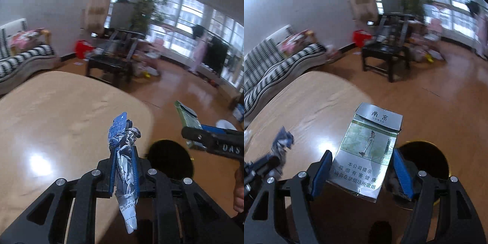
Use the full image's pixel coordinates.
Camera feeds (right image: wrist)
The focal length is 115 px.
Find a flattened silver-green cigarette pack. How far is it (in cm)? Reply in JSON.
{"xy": [368, 152], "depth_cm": 11.8}
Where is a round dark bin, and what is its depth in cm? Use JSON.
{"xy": [431, 159], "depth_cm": 38.1}
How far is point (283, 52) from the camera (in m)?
0.944
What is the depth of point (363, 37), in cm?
163.1
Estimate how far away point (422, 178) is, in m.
0.071
